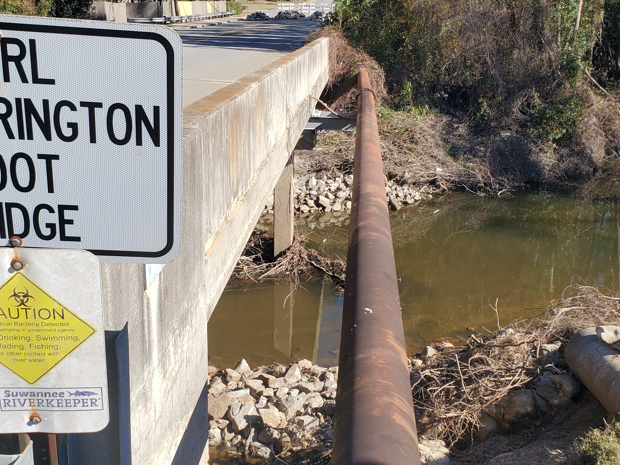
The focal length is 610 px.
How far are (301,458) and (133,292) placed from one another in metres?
4.12

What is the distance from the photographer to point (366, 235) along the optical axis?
2.44 meters

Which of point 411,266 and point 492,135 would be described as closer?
point 411,266

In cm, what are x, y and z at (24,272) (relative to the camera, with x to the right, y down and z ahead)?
(-66, 9, 141)

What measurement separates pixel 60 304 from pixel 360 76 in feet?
34.2

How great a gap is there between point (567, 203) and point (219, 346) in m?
11.9

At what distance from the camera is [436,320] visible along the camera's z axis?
10539 millimetres

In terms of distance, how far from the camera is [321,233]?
47.8 ft

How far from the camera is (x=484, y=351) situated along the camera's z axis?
24.3ft

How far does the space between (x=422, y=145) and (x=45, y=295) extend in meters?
17.6

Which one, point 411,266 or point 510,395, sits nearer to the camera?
point 510,395

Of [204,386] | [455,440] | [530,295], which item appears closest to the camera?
[204,386]

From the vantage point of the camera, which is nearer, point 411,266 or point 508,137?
point 411,266

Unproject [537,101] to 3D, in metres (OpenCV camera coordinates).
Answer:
(7.37, -4.25, 19.75)

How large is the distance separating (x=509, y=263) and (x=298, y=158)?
7.02 meters

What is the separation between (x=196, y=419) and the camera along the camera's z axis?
325cm

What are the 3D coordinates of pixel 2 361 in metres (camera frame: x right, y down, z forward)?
(-0.73, 0.31, 1.45)

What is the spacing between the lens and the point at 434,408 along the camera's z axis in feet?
21.3

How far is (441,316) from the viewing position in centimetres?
1068

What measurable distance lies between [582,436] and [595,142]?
16664mm

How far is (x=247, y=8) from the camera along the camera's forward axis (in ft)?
214

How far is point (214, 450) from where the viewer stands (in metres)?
6.16

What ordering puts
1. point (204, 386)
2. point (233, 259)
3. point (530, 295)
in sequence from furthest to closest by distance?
point (530, 295) → point (233, 259) → point (204, 386)
